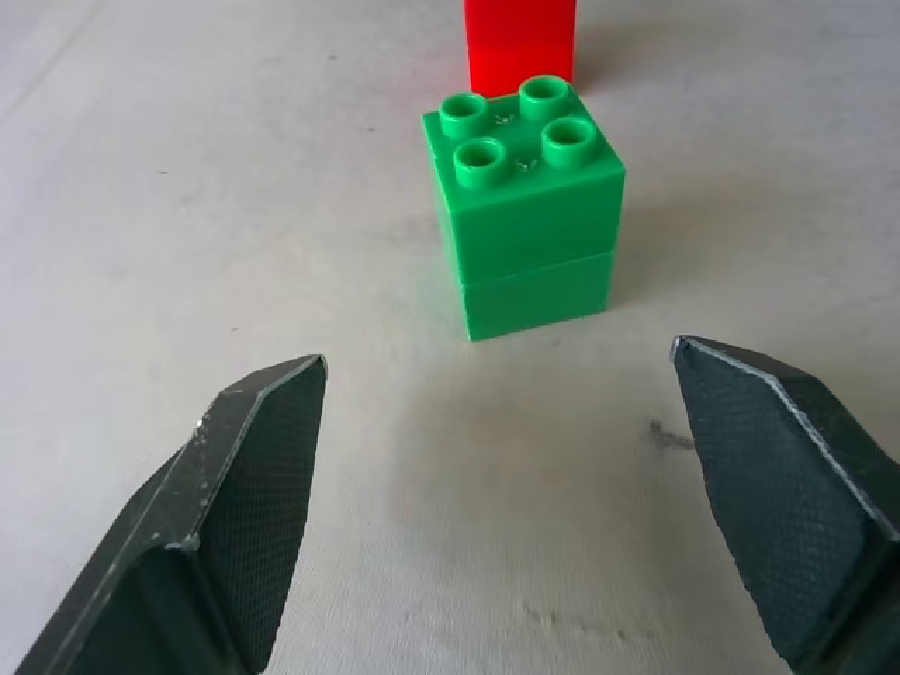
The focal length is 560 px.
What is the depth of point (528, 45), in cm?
15.7
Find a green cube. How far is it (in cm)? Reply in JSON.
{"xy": [528, 227], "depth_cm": 10.7}
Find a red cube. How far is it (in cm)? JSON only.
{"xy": [519, 44], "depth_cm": 15.7}
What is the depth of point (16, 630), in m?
0.10
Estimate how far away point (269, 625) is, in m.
0.07
